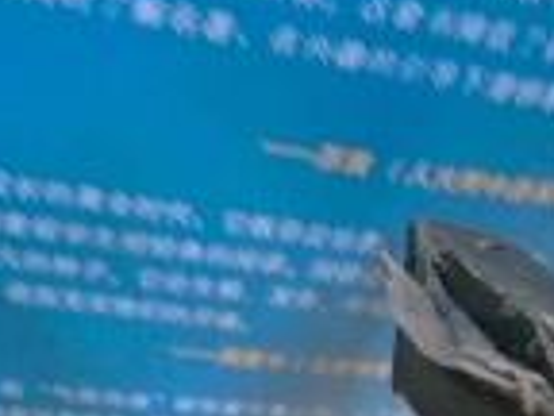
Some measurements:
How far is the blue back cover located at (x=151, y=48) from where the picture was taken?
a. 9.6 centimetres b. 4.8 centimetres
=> a.
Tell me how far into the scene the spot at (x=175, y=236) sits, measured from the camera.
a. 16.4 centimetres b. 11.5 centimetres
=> b.
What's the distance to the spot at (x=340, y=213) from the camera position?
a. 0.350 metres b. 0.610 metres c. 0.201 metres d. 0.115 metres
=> d.
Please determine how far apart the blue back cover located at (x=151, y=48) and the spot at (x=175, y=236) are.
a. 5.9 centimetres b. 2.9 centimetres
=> b.
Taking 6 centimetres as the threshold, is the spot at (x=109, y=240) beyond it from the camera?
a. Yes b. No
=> a.
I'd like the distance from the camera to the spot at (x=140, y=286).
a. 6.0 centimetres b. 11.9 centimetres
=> b.
